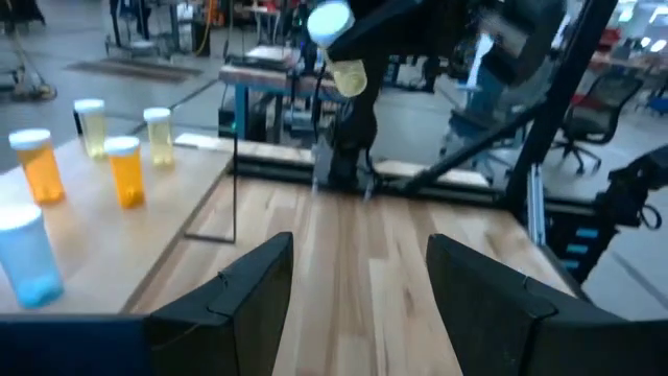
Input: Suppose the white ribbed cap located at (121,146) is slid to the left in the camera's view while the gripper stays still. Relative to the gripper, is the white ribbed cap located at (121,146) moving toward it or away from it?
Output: Away from it
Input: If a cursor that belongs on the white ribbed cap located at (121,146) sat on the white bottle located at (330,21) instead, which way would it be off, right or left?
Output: Right
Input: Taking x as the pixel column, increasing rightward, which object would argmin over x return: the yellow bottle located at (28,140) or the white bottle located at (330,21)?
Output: The yellow bottle
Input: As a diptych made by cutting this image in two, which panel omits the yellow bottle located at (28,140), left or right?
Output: Right
